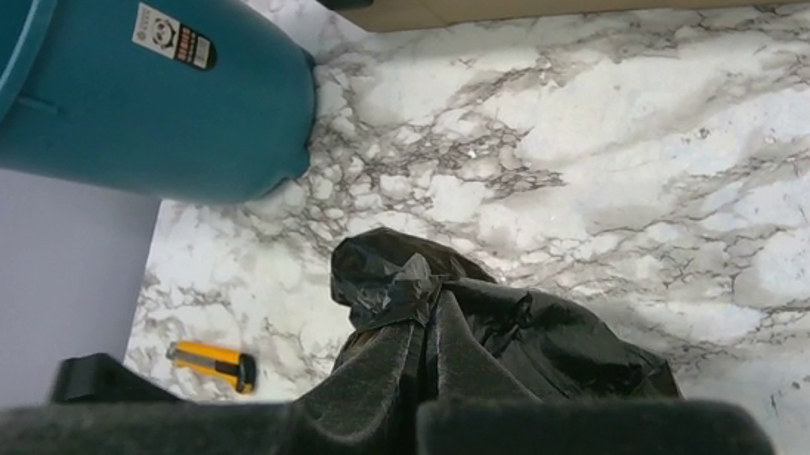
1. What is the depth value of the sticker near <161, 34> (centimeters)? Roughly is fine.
44cm.
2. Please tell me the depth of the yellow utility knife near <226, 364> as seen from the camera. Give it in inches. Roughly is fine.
23in.
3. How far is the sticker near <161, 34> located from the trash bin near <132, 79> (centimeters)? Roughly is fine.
4cm.
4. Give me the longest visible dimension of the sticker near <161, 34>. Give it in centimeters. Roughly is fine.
7cm.
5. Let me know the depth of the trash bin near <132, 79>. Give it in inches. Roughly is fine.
17in.
